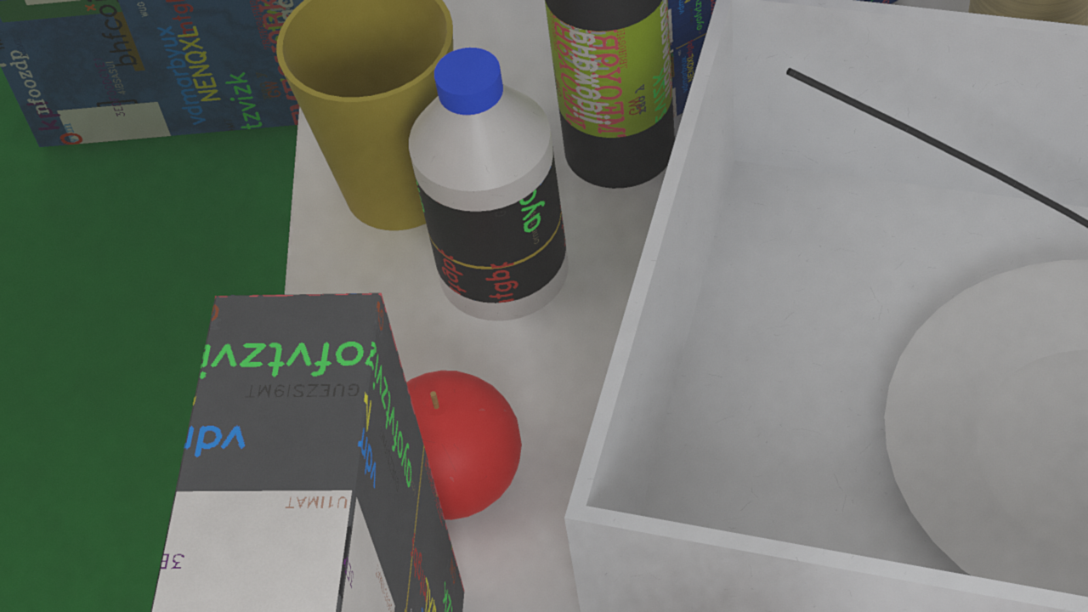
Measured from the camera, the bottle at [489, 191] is 80.8 cm away.
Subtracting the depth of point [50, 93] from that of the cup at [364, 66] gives -120.9 cm.
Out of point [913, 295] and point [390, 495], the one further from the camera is point [913, 295].
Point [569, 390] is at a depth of 85.7 cm.
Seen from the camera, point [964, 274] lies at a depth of 87.2 cm.
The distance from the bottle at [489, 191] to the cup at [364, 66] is 15.1 cm.
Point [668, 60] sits 88.7 cm from the camera.
